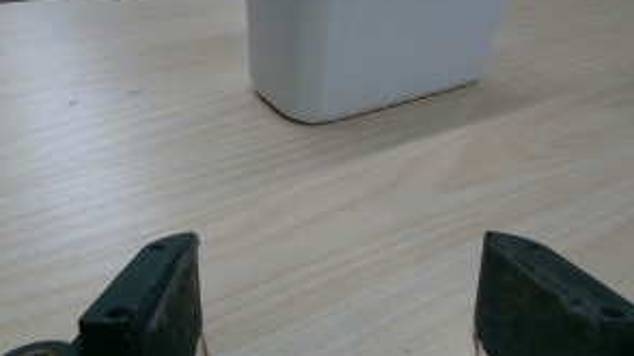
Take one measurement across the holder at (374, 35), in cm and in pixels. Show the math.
Physical span ≈ 14.2 cm
Edges: (249, 47), (490, 47)
Apparent span = 490 − 249 = 241 px
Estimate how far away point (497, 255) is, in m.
0.083
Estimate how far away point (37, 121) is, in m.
0.237
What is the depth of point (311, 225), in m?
0.187
